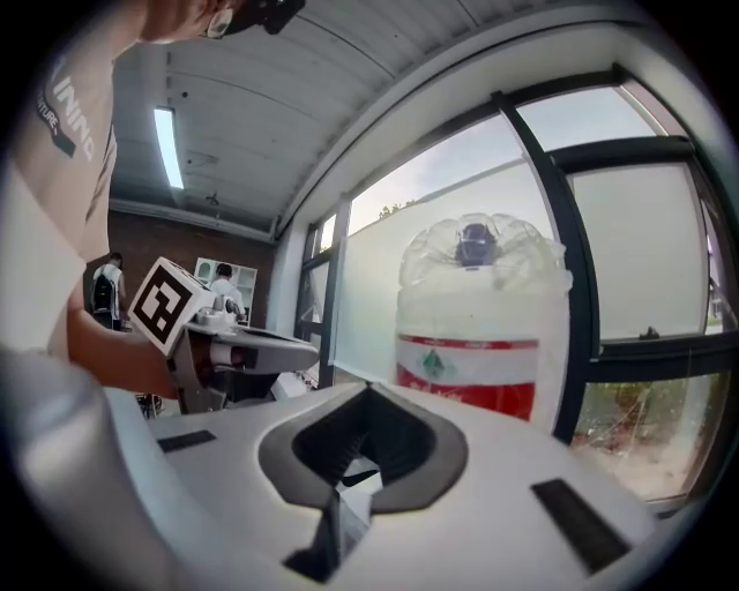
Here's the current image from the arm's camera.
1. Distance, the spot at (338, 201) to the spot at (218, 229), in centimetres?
231.1 centimetres
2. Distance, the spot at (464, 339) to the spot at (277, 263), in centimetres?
305.4 centimetres
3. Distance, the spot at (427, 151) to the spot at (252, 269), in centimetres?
301.3 centimetres
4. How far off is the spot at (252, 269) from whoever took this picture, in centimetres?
264.4 centimetres
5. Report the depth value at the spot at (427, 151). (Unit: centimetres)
108.8 centimetres
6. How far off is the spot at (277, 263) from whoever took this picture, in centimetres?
265.6 centimetres
